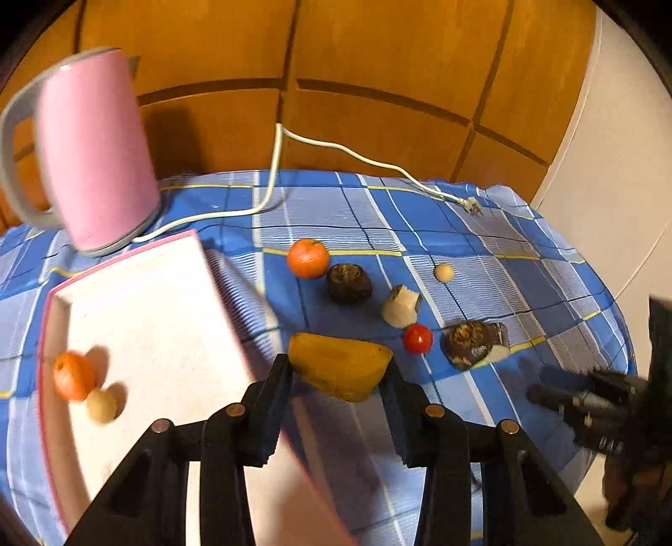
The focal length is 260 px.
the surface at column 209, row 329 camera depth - 19.0 cm
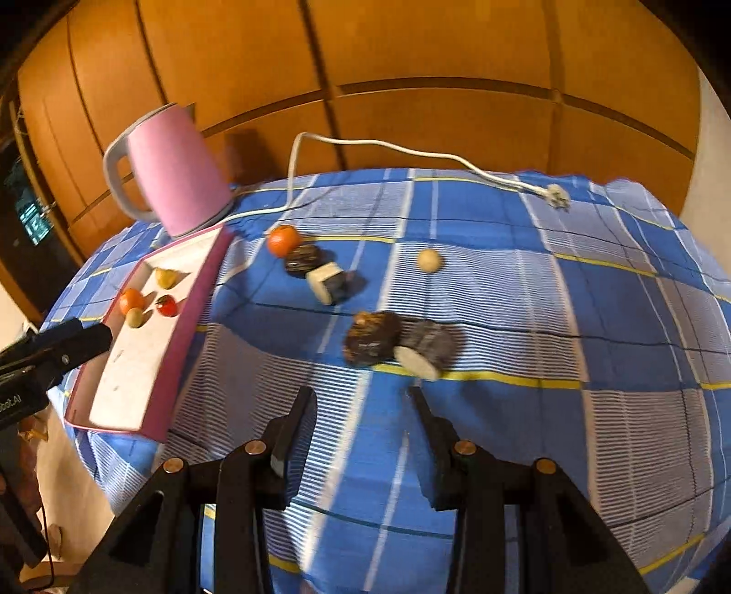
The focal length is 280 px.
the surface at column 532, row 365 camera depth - 18.0 cm
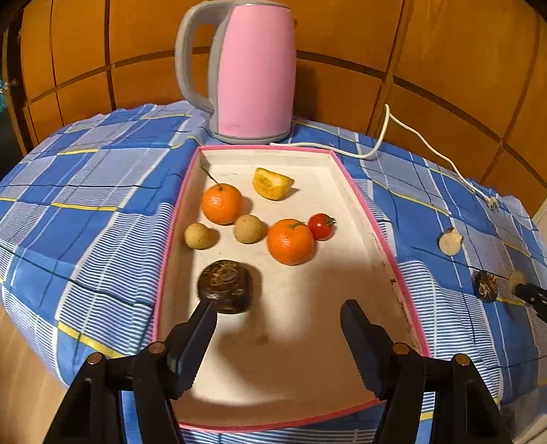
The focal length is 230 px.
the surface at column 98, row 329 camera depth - 13.0 cm
